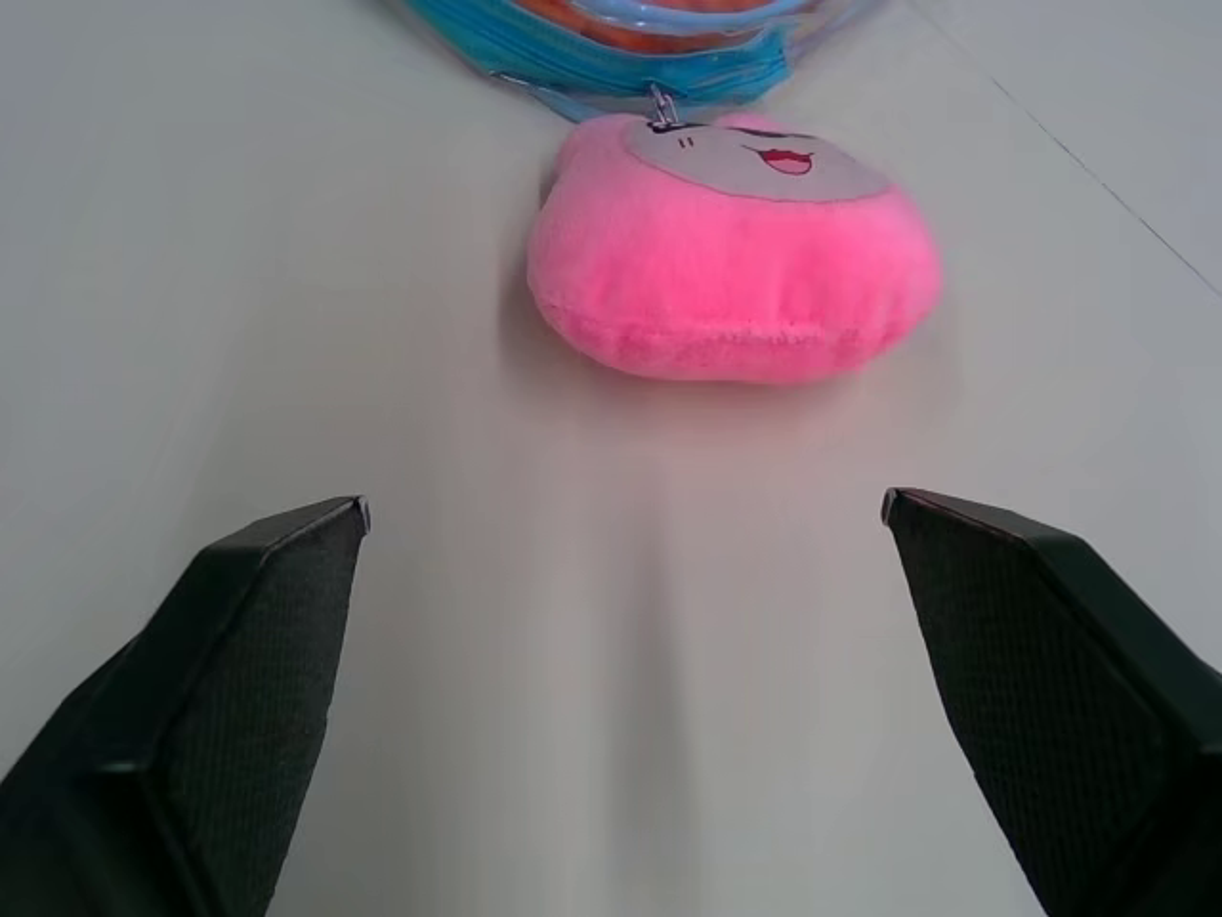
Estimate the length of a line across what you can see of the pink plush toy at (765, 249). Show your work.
Physical size ≈ 9.4 cm
Edges: (532, 239), (936, 257)
Size in pixels = sqrt((936 - 532)^2 + (257 - 239)^2) = 404 px
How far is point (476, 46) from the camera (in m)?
0.227
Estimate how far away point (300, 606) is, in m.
0.079
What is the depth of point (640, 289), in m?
0.160
